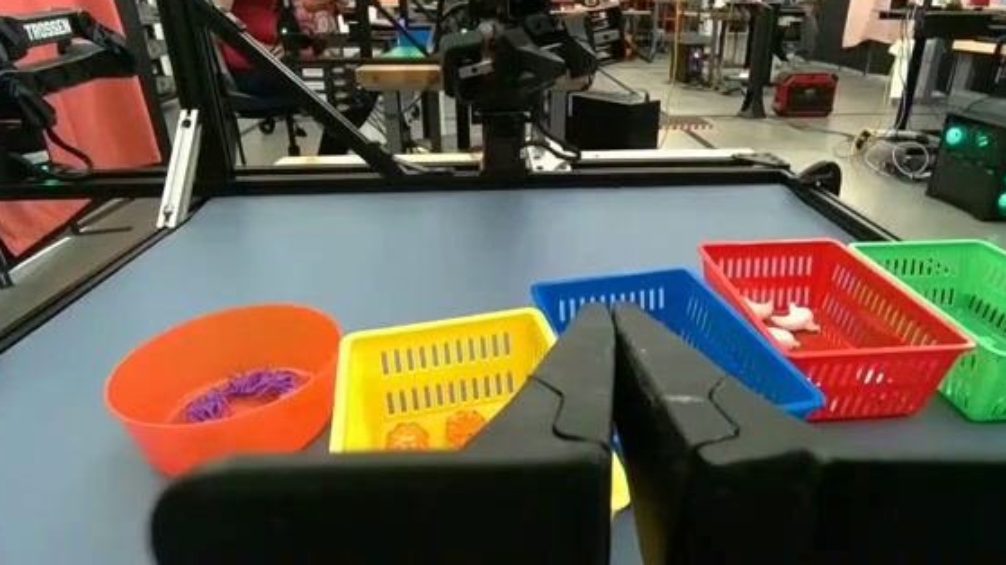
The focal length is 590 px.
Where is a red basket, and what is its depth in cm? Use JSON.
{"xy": [886, 315], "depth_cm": 37.9}
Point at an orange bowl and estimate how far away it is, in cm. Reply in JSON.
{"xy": [270, 337], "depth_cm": 37.8}
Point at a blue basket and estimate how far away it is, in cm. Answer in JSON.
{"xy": [670, 294], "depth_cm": 39.7}
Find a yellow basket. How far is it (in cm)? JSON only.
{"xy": [427, 369], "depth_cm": 33.2}
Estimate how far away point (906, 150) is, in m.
3.34
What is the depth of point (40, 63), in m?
0.79
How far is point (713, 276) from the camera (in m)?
0.41
